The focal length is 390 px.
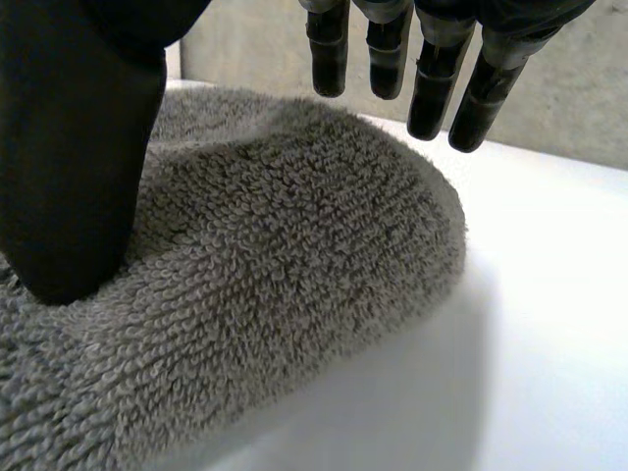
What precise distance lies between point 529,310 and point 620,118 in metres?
0.336

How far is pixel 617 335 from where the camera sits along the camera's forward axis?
0.865 ft

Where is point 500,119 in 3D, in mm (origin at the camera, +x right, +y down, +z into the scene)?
(259, -154, 524)

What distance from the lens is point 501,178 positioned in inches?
17.13

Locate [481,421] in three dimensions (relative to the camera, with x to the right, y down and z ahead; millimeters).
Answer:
(94, 105, 212)

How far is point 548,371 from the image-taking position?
0.786 feet

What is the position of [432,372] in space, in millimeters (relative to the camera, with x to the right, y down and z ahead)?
(74, 85, 233)

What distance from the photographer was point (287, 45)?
0.660 metres

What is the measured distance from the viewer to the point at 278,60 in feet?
2.234

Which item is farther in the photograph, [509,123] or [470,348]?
[509,123]

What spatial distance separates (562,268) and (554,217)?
8.0 centimetres

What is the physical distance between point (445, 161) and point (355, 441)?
1.174 ft

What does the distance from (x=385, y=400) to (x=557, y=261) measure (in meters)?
0.208

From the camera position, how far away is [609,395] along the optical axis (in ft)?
0.749

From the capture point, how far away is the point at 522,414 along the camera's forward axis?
0.710 feet

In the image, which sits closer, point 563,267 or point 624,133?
point 563,267

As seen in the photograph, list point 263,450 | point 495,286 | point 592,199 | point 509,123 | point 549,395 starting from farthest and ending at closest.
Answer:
point 509,123 > point 592,199 > point 495,286 > point 549,395 > point 263,450

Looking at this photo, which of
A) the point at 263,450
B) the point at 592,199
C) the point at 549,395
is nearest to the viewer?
the point at 263,450

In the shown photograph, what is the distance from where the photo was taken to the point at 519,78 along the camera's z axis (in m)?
0.496

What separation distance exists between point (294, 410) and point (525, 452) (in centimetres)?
12.2

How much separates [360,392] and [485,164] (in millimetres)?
349

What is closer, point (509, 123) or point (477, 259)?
point (477, 259)

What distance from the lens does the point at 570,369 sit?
0.241 m
